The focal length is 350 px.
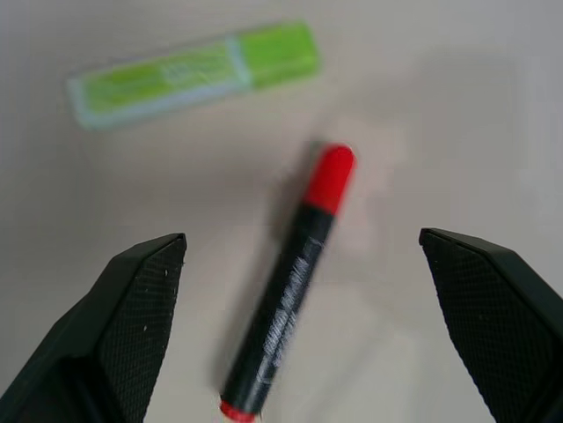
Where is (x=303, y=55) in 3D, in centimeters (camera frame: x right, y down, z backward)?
(1.3, -7.4, -16.6)

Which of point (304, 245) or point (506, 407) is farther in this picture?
point (304, 245)

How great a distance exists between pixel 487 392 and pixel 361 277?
0.302 ft

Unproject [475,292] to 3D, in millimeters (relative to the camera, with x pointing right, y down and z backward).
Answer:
(44, 18, -76)

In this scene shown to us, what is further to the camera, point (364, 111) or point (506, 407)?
point (364, 111)

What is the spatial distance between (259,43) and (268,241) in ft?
0.301

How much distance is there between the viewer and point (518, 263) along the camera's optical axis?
0.072m

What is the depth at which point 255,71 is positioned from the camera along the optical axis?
160 millimetres

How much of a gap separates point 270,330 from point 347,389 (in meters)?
0.047

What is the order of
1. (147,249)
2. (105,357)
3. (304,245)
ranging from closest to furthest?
(105,357), (147,249), (304,245)

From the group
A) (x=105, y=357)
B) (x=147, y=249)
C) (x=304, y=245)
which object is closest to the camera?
(x=105, y=357)

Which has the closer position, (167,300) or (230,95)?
(167,300)

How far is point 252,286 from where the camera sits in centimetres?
15.7

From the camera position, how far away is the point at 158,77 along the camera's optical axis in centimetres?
15.1

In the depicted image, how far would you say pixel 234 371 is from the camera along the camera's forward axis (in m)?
0.147

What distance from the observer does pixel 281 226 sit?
0.163 meters

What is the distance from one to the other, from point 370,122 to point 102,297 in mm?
156

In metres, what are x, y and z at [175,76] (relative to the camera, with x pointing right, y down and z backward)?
(-0.045, -0.059, -0.152)

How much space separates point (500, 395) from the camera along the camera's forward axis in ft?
0.226

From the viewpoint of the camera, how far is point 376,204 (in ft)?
0.564

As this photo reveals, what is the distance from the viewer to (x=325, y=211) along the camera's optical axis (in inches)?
6.13

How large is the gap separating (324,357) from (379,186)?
8.7 centimetres
